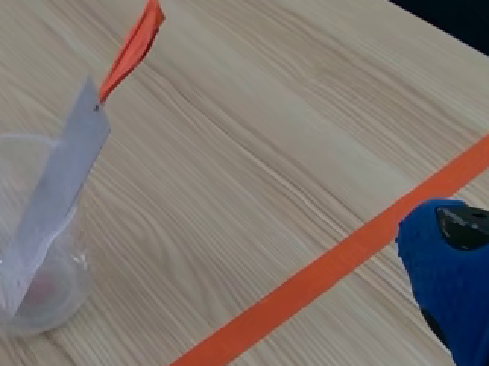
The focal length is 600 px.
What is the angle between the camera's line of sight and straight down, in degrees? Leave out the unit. 40
